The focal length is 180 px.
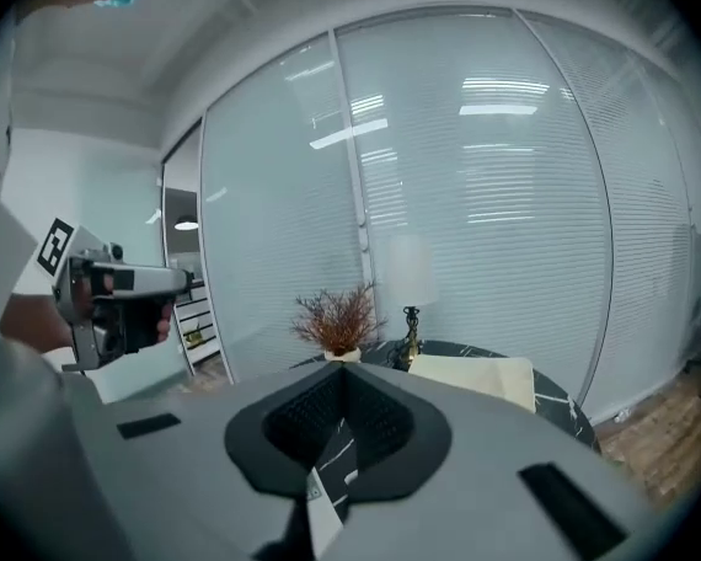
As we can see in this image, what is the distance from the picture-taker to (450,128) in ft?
1.733

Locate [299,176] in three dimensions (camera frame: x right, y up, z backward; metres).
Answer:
(-0.227, 0.465, -0.744)

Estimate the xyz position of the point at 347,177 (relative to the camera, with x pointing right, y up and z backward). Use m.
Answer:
(-0.010, 0.413, -0.686)

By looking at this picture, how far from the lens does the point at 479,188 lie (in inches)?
21.49

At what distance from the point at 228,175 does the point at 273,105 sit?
47.8 centimetres

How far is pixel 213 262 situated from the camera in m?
1.014

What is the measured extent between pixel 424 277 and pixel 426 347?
319 millimetres

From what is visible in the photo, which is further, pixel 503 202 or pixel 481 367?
pixel 503 202

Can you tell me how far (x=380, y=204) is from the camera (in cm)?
66.6

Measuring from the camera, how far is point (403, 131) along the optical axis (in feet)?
1.916

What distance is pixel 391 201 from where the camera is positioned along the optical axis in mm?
652

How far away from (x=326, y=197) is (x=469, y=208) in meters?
0.551

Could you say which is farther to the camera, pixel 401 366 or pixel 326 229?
pixel 326 229

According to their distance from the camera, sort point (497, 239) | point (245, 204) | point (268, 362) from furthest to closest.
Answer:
1. point (268, 362)
2. point (245, 204)
3. point (497, 239)

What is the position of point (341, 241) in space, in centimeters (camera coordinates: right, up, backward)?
(-3.7, 15.7, -73.9)

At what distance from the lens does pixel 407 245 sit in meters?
0.440

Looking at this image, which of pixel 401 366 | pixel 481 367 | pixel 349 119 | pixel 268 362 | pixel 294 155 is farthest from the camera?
pixel 268 362

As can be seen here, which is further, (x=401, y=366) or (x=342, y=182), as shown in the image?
(x=342, y=182)

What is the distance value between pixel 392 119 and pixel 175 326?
2357mm

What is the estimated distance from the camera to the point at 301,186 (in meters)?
0.749

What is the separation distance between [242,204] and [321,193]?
1.579 ft

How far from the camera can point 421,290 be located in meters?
0.437

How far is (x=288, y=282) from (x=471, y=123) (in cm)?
102.3
